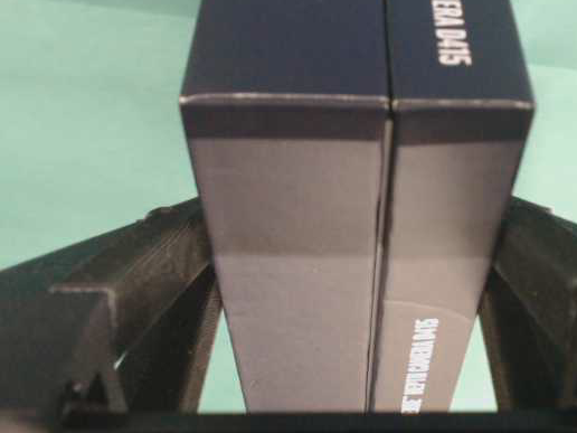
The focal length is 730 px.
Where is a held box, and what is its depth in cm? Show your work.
Location: (351, 153)
Edge pixels: (190, 154), (521, 154)
Size in the image = 521 - 190 = 331 px
True size: about 4.8 cm
Depth = focal length * true size / size in the image = 730 * 4.8 / 331 = 10.6 cm
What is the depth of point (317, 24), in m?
0.107
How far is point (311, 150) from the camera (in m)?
0.104
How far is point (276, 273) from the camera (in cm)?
12.5
